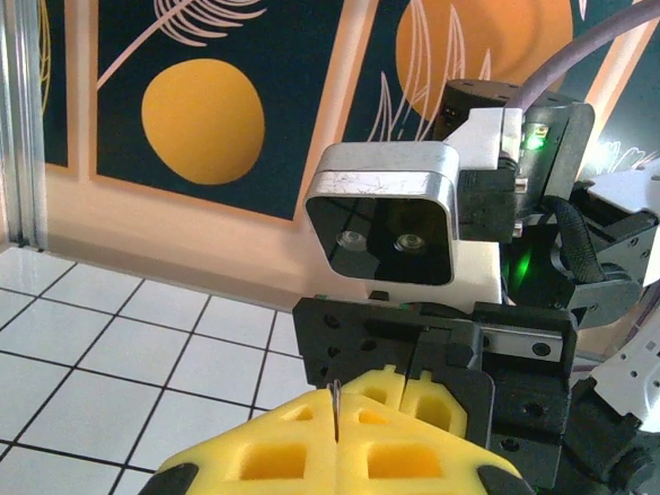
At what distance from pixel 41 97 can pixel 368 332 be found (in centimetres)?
67.4

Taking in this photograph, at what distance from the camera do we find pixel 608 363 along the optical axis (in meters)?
0.431

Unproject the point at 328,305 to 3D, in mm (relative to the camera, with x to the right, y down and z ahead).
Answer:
(0, 22, 169)

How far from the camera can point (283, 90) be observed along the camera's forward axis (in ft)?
2.038

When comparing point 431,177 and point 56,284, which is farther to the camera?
point 56,284

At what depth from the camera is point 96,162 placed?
26.44 inches

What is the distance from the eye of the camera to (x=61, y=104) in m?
0.634

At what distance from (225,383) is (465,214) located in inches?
17.64

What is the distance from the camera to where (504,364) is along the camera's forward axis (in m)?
0.164

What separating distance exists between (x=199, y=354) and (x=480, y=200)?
19.10 inches

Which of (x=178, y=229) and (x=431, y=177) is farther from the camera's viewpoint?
(x=178, y=229)

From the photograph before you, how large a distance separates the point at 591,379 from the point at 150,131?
2.095ft

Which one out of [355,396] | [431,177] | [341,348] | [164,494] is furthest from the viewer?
[341,348]

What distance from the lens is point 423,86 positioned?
0.612m

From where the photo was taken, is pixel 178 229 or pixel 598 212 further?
pixel 178 229

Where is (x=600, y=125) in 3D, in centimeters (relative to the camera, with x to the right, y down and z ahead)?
(38.1, -17.1, 62.7)

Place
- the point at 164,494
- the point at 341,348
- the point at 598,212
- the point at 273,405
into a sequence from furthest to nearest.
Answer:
the point at 273,405 → the point at 598,212 → the point at 341,348 → the point at 164,494

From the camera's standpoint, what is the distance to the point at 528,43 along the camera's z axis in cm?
58.5

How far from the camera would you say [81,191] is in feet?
2.263

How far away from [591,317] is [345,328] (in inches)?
6.07

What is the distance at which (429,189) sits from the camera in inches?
4.75

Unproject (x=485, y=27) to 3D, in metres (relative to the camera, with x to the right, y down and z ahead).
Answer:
(0.201, -0.284, 0.578)

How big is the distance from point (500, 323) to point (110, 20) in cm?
64.2
